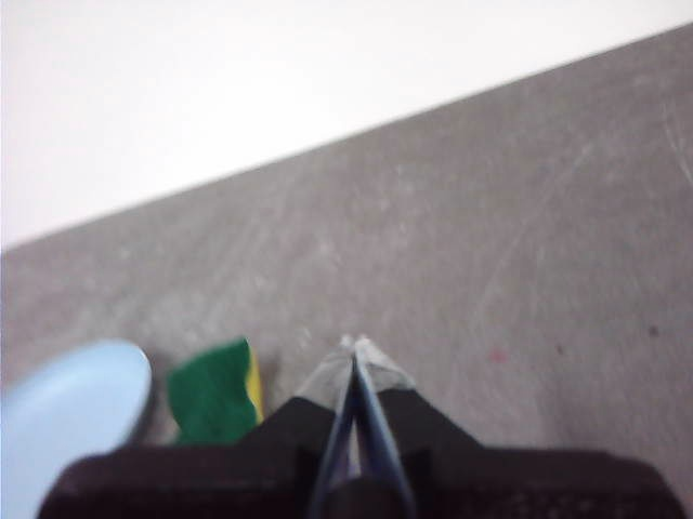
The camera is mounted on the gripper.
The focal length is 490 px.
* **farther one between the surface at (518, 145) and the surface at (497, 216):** the surface at (518, 145)
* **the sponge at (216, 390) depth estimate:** 334 mm
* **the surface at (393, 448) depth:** 80 mm
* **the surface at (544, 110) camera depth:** 590 mm
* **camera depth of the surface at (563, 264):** 358 mm
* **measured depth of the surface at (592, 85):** 594 mm
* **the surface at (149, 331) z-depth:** 505 mm
